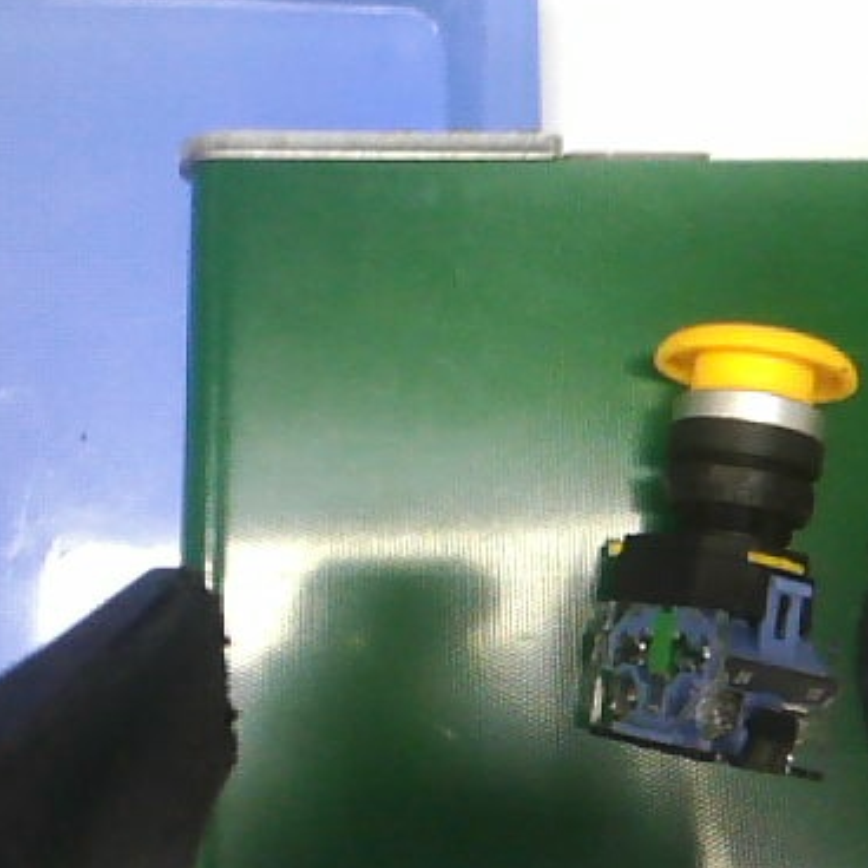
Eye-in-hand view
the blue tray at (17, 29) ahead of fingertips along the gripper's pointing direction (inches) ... 8.3
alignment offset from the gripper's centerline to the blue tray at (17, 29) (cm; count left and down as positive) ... (13.0, -4.9)
